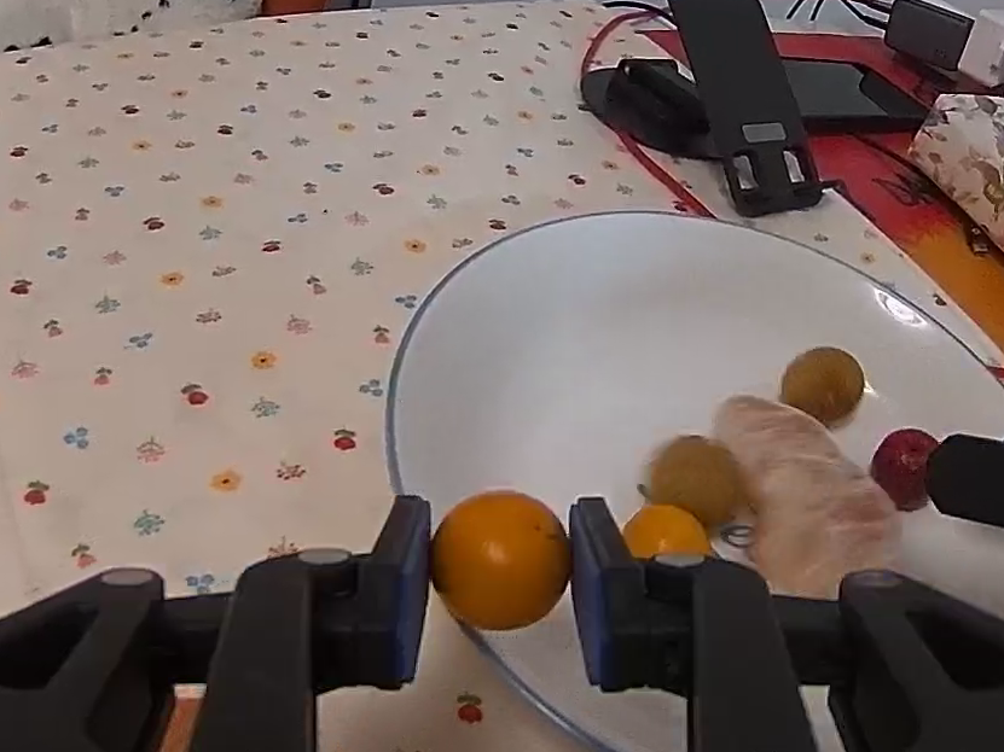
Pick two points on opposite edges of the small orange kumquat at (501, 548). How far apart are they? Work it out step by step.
Real size ≈ 2.3 cm
Edges: (501, 490), (501, 630)
Size in pixels = 630 − 490 = 140 px
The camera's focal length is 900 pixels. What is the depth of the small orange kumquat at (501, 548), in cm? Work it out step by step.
Depth = focal length × real size / size in pixels = 900 × 2.3 / 140 = 14.8 cm
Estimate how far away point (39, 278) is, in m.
0.272
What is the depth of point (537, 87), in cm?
44.5
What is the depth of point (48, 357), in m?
0.247
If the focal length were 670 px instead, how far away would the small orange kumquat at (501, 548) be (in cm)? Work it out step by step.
Depth = focal length × real size / size in pixels = 670 × 2.3 / 140 = 11.0 cm
